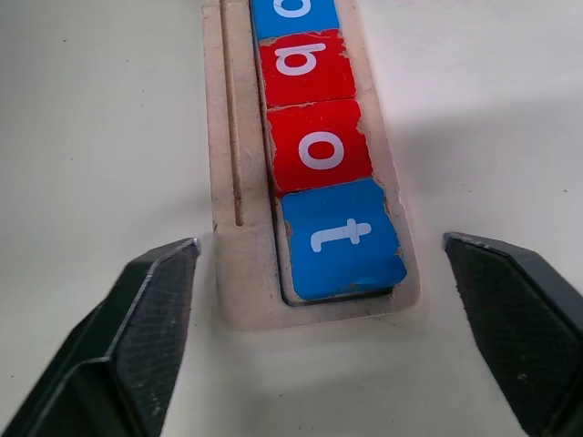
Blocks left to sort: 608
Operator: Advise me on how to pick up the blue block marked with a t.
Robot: Grip it gently by its sides and lift it straight up so it clears the rim of the holder without chipping its worn edges further.
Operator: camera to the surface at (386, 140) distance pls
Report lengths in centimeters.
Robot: The surface at (386, 140) sits about 11.6 centimeters away.
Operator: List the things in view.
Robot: There are red and blue lettered blocks in a wooden tray, a pale surface under it, and two dark gripper fingers.
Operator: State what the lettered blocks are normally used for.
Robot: They are normally used for learning letters and spelling out words.
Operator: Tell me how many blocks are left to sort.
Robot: 608 blocks
